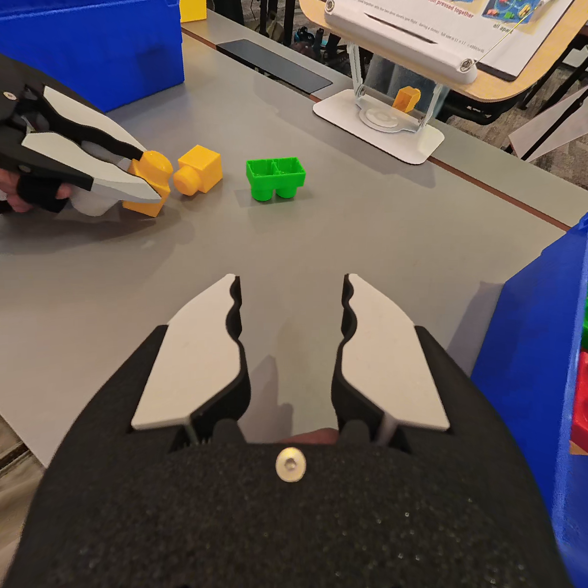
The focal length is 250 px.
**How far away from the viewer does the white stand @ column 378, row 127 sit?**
44.3 cm.

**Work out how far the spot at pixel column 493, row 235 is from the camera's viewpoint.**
34.7 cm.

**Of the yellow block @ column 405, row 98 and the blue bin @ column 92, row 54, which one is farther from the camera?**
The yellow block.

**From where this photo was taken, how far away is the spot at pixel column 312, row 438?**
18.5 cm.

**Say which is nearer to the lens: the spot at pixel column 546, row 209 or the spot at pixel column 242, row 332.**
The spot at pixel column 242, row 332.

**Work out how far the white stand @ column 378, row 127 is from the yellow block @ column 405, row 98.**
12.5 cm.

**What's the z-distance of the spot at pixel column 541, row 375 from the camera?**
14.7 cm.

